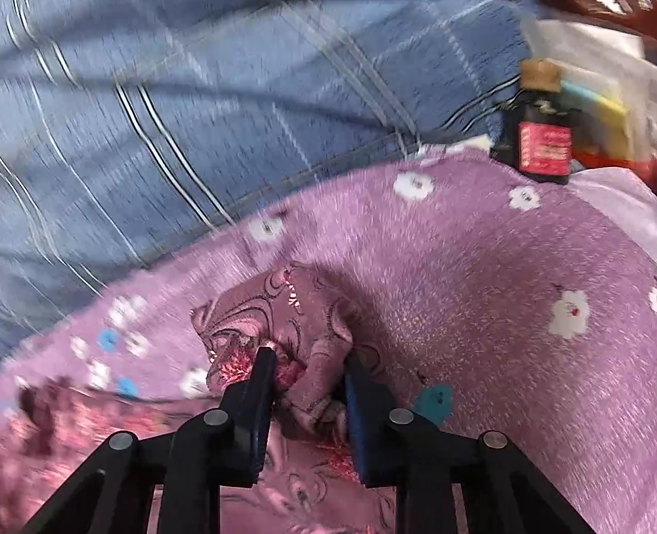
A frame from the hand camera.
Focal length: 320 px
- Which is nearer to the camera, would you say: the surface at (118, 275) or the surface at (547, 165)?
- That's the surface at (547, 165).
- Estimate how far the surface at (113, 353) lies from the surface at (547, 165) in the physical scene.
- Close to 42.4 centimeters.
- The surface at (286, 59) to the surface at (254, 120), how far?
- Just about 5.6 centimeters.
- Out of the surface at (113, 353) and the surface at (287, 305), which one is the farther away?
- The more distant is the surface at (113, 353).
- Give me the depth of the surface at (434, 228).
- Its depth is about 20.7 centimeters.
